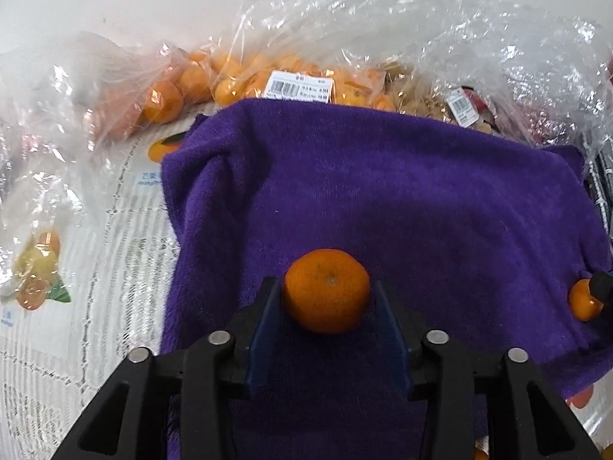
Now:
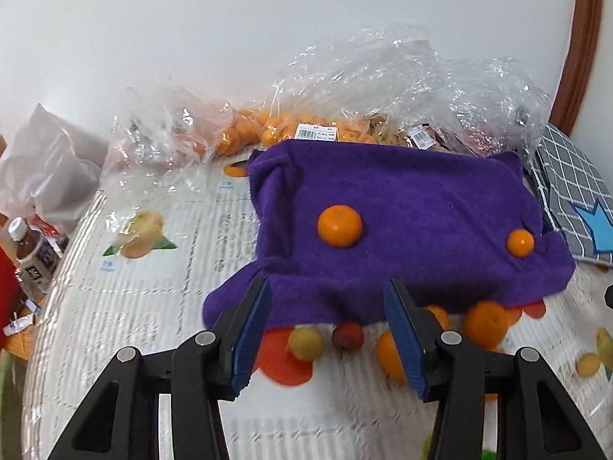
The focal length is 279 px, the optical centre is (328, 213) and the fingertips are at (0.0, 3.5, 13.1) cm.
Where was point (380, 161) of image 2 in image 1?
[402, 140]
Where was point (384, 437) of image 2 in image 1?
out of view
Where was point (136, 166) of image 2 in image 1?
[26, 156]
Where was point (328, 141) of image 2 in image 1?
[316, 101]
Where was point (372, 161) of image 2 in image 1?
[390, 140]
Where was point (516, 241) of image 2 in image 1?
[584, 301]
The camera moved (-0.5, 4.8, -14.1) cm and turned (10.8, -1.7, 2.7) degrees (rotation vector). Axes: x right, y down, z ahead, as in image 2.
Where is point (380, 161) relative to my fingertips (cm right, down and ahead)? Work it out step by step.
Same point in image 1: (402, 140)
Lens distortion: small
Without the rotation = (402, 140) rotated by (-10.8, 1.7, -2.7) degrees = (406, 190)
Shift in y = 190 - 161 = 29 px
Pixels from centre = 190 - 213 = -23 px
Depth = (focal length * move down - pixels from centre * move ahead) / shift = (279 * 4.8 - (-23) * (-14.1)) / 29 = (1339.2 - 324.3) / 29 = 1014.9 / 29 = 35.0 cm
Right of the camera ≈ 6.7 cm
Down from the camera ≈ -6.7 cm
From the fingertips = (right, down, depth) - fingertips = (6.7, -6.7, 35.0) - (0.0, 3.5, 13.1) = (6.7, -10.2, 21.9) cm
If I closed now, would that point be between the fingertips? no
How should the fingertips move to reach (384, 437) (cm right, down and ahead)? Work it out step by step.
Same point in image 1: out of view, so can't triangulate
Estimated depth ≈ 14.0 cm
Right of the camera ≈ 3.8 cm
Down from the camera ≈ 15.0 cm
From the fingertips = (right, down, depth) - fingertips = (3.8, 15.0, 14.0) - (0.0, 3.5, 13.1) = (3.8, 11.5, 0.9) cm
If I closed now, would that point be between the fingertips? no
